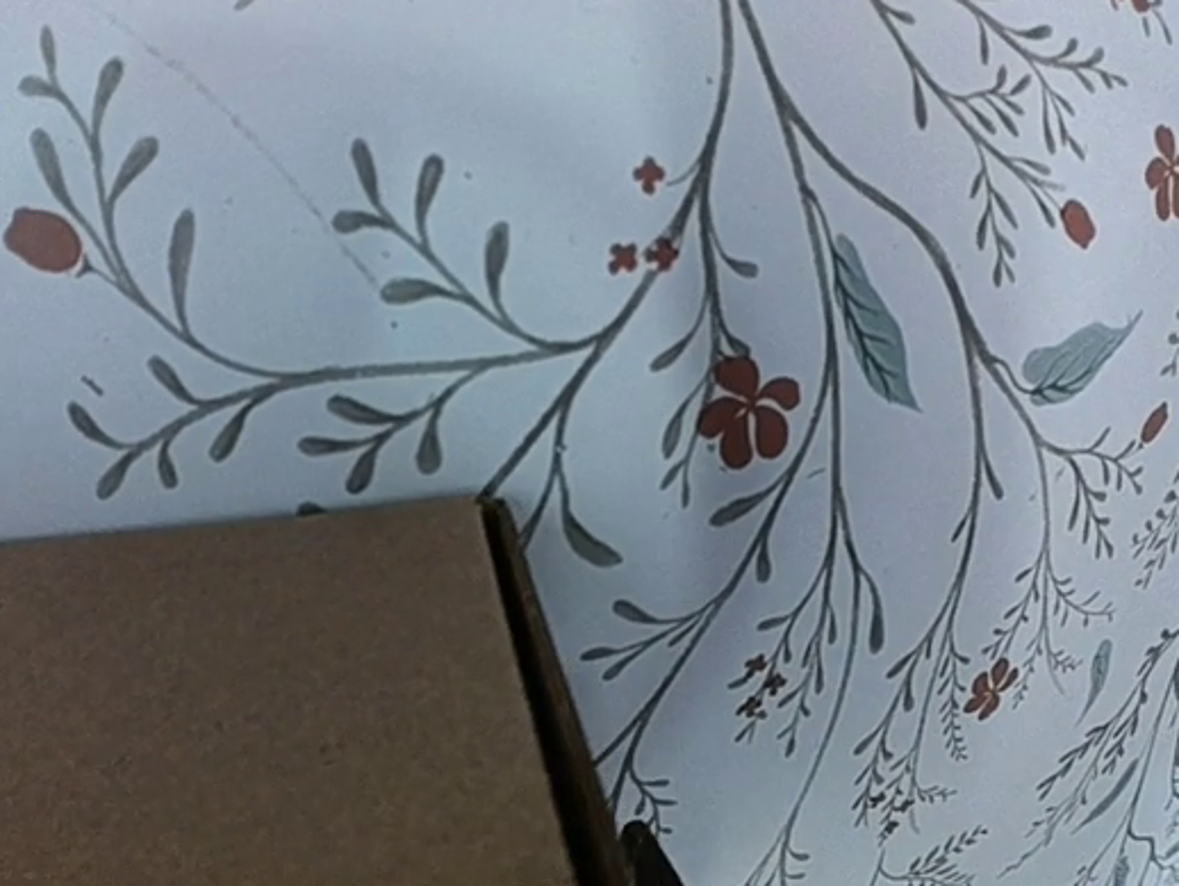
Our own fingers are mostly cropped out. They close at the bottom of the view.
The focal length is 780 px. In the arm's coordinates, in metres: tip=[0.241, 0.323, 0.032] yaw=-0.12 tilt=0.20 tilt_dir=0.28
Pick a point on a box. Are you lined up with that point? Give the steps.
Box: pixel (192, 761)
Where the gripper would land: (516, 749)
Gap right in the image ≈ -0.034 m
Gap up in the image ≈ 0.035 m
Image right, in the arm's axes = (cos(yaw), sin(yaw)) = (cos(-0.12), sin(-0.12)) = (0.993, -0.120)
Image up, in the arm's axes = (-sin(yaw), cos(yaw)) = (0.120, 0.993)
Move = gap right × image right + gap up × image up = -0.034 × (0.993, -0.120) + 0.035 × (0.120, 0.993) = (-0.030, 0.039) m
Target = tip + move = (0.241, 0.323) + (-0.030, 0.039) = (0.211, 0.362) m
Distance to move = √((-0.030)² + 0.039²) = 0.049 m
Lined up (within 0.02 m)? 0.049 ≥ 0.02, so no
